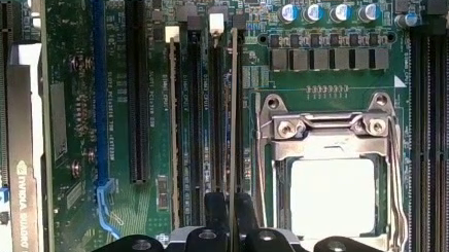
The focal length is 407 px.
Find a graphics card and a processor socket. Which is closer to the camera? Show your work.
Graphics card: at (28, 158), depth: about 13.3 cm
Processor socket: at (330, 180), depth: about 20.0 cm
Depths: 13.3 < 20.0
Closer: graphics card
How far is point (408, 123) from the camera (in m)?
0.208
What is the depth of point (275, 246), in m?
0.105
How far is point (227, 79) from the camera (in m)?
0.201
